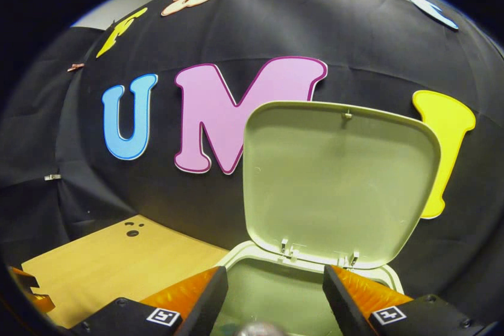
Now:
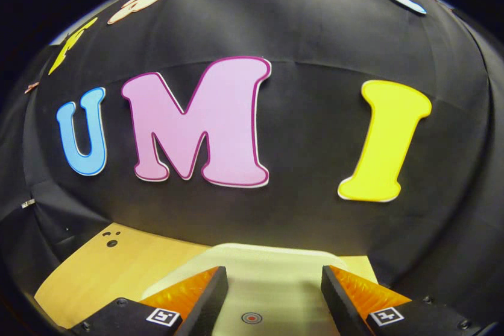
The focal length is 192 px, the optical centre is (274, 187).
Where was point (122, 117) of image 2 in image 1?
[171, 104]
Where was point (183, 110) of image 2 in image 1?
[236, 103]
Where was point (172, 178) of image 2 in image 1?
[212, 172]
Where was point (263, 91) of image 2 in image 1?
[318, 92]
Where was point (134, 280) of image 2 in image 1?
[143, 274]
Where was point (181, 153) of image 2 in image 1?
[228, 146]
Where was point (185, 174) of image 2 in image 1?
[228, 169]
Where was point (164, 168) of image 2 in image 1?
[206, 160]
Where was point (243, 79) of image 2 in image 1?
[300, 78]
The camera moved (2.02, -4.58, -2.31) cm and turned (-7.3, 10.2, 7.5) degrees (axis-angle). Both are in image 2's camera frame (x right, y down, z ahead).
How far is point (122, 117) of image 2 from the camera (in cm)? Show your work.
Match in image 1: (171, 104)
Lens distortion: too large to triangulate
Depth by eye ≈ 32.7 cm
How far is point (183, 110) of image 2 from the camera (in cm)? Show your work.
Match in image 1: (236, 103)
Lens distortion: too large to triangulate
Depth by eye ≈ 32.6 cm
